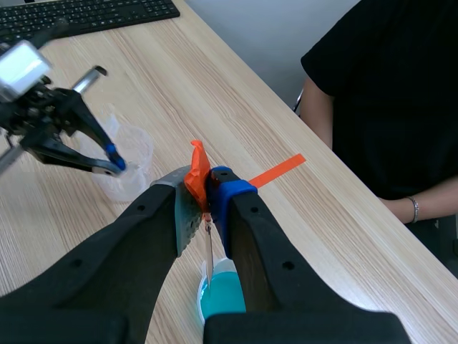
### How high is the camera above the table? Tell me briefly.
The lens's height over the table is 16.2 in.

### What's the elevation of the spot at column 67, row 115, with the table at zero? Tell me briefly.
The spot at column 67, row 115 is 7.5 in above the table.

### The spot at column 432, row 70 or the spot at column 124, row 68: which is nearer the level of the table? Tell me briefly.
The one that's lower is the spot at column 124, row 68.

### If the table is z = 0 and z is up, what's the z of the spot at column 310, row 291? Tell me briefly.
The spot at column 310, row 291 is 13.9 in above the table.

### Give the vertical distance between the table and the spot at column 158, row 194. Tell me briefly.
Relative to the table, the height of the spot at column 158, row 194 is 12.7 in.

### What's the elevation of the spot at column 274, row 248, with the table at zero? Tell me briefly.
The spot at column 274, row 248 is 13.5 in above the table.

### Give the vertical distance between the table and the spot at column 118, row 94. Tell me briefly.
Measured up from the table, the spot at column 118, row 94 is at 0.0 in.

